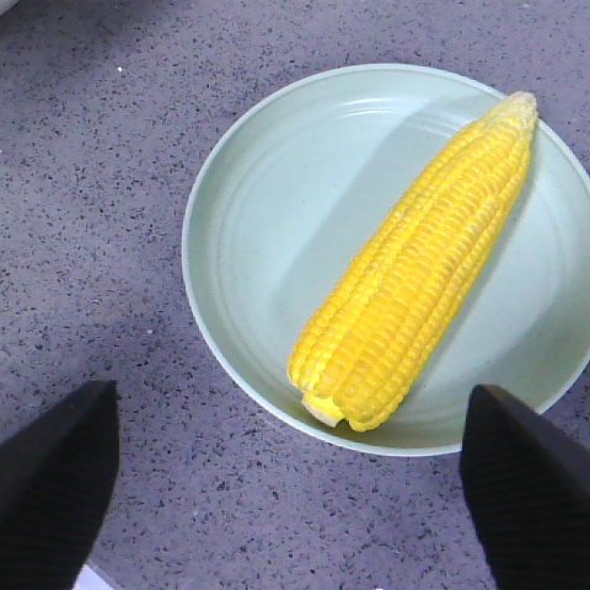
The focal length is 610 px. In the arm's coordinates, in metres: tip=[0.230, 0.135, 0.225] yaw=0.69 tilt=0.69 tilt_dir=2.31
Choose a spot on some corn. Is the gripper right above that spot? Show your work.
Corn: pixel (360, 353)
Going straight down, the gripper lands at: (303, 450)
Gap right in the image ≈ 0.024 m
Gap up in the image ≈ 0.036 m
Image right, in the arm's axes = (cos(yaw), sin(yaw)) = (cos(0.69), sin(0.69)) = (0.771, 0.637)
Image up, in the arm's axes = (-sin(yaw), cos(yaw)) = (-0.637, 0.771)
Move = gap right · image right + gap up · image up = 0.024 · (0.771, 0.637) + 0.036 · (-0.637, 0.771) = (-0.004, 0.043) m
Goal = tip + move = (0.230, 0.135) + (-0.004, 0.043) = (0.226, 0.178) m
Length of the move = √((-0.004)² + 0.043²) = 0.043 m
Lined up (within 0.02 m)? 0.043 ≥ 0.02, so no
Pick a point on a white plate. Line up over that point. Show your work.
White plate: pixel (302, 178)
Going straight down, the gripper lands at: (303, 450)
Gap right in the image ≈ -0.002 m
Gap up in the image ≈ 0.136 m
Image right, in the arm's axes = (cos(yaw), sin(yaw)) = (cos(0.69), sin(0.69)) = (0.771, 0.637)
Image up, in the arm's axes = (-sin(yaw), cos(yaw)) = (-0.637, 0.771)
Move = gap right · image right + gap up · image up = -0.002 · (0.771, 0.637) + 0.136 · (-0.637, 0.771) = (-0.088, 0.104) m
Goal = tip + move = (0.230, 0.135) + (-0.088, 0.104) = (0.142, 0.239) m
Length of the move = √((-0.088)² + 0.104²) = 0.136 m
Lined up before the move (within 0.02 m)? 0.136 ≥ 0.02, so no
